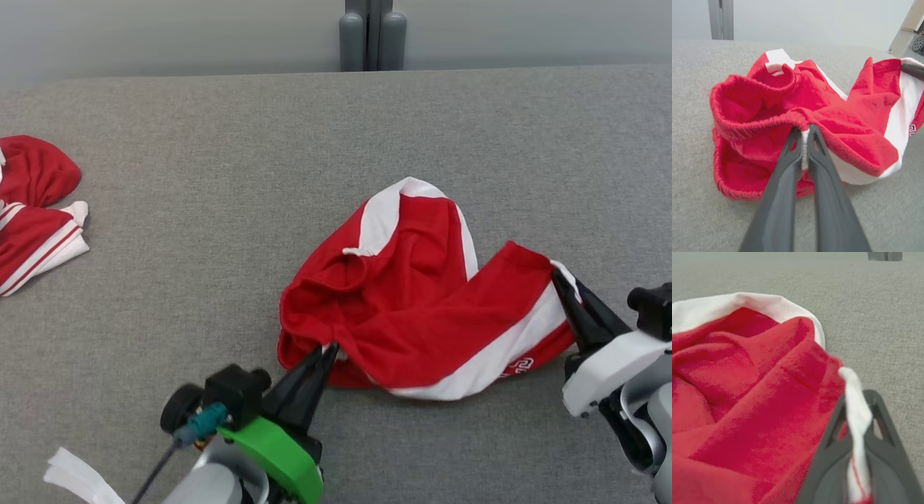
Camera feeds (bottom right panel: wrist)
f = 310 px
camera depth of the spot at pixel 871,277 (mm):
325
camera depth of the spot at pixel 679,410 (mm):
176
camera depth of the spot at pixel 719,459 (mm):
142
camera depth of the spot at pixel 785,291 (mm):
330
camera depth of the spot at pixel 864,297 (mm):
289
